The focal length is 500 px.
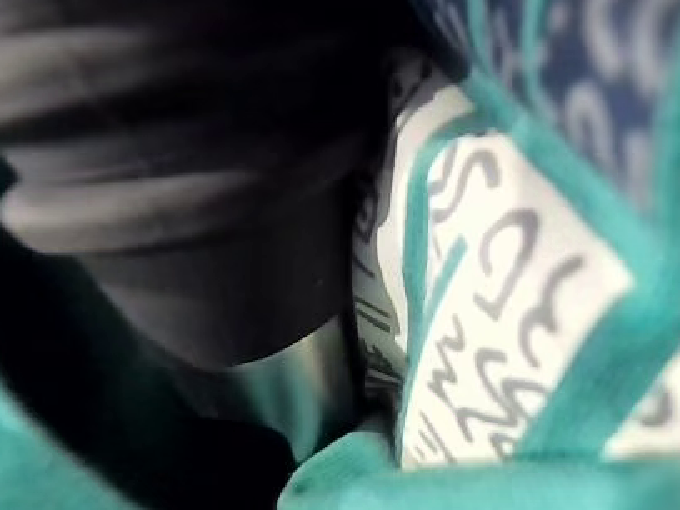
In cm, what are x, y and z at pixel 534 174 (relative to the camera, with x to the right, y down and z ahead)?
(1.7, -0.7, 4.3)

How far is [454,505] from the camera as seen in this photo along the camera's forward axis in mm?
39

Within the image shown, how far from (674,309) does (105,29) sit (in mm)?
70

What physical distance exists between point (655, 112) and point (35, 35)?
0.237 ft

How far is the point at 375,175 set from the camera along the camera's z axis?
0.064 meters

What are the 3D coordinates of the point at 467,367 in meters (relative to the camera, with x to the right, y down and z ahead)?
(0.014, 0.013, 0.055)

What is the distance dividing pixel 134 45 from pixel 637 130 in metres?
0.059

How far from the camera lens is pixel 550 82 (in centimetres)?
4.0

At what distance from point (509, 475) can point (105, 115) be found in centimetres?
6.5

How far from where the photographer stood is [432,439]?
0.061 m

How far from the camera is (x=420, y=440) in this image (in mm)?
63

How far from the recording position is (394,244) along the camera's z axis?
0.066 meters

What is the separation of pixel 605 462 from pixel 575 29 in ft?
0.107

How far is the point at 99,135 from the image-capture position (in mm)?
71

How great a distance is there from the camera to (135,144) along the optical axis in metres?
0.071

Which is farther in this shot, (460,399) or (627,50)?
(460,399)

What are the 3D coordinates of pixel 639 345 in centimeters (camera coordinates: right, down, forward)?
(2.4, 0.7, 3.8)

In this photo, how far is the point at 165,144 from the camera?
70mm

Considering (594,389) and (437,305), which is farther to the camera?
(437,305)
